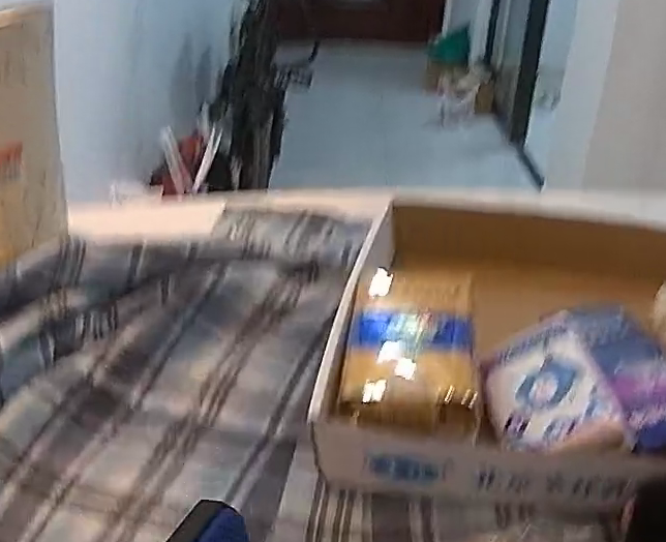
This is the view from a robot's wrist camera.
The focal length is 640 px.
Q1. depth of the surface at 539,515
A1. 23.5 cm

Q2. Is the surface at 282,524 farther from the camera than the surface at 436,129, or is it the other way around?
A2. The surface at 436,129

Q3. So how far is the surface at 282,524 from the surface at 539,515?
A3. 10.4 cm

